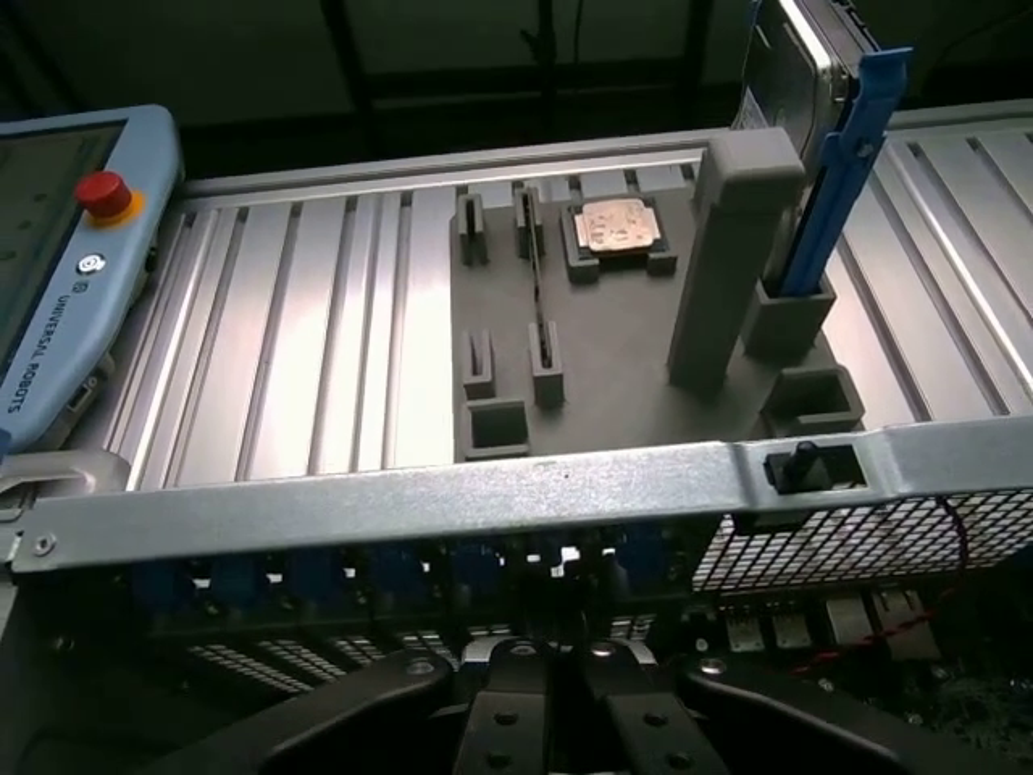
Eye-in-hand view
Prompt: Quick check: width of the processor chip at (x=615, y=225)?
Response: approximately 51 millimeters

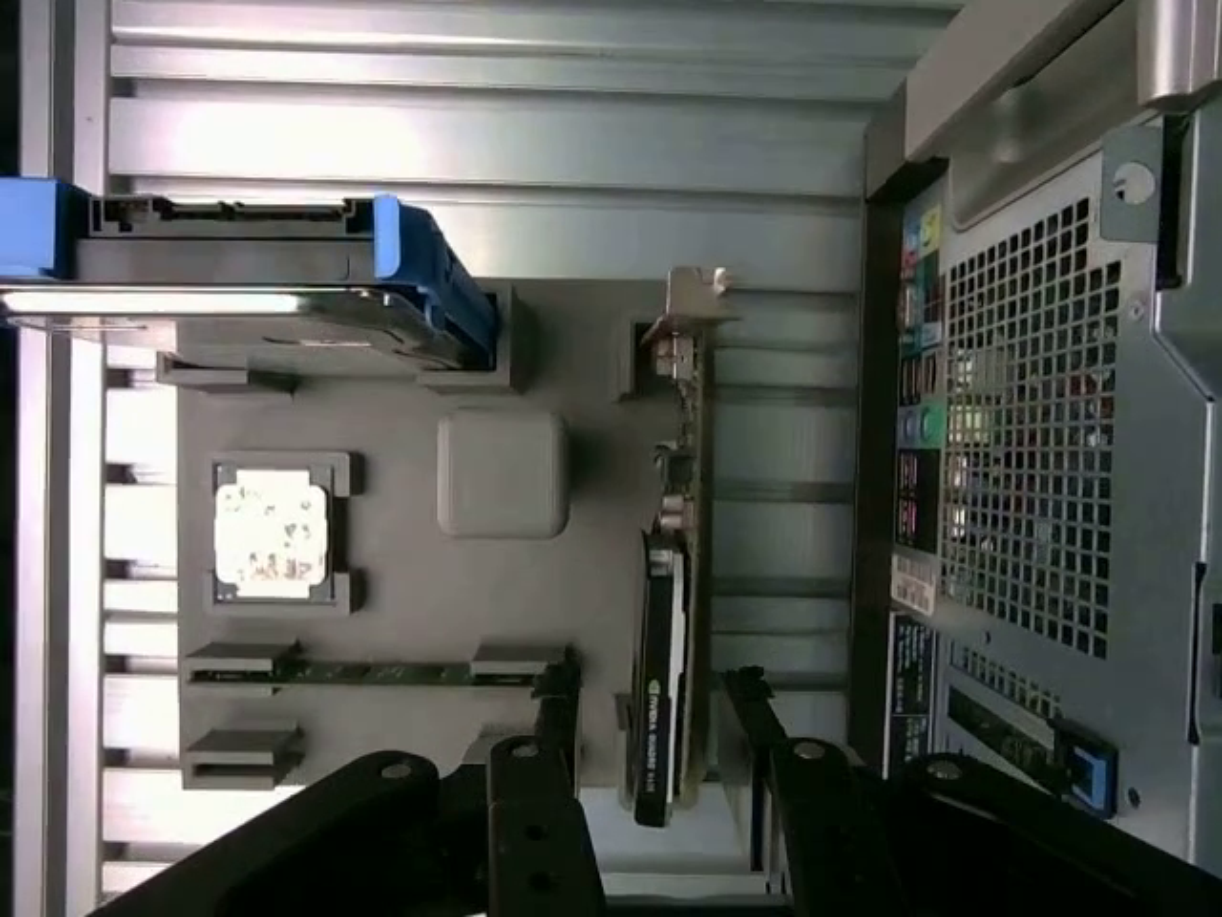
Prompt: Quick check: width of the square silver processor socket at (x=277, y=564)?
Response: approximately 50 millimeters

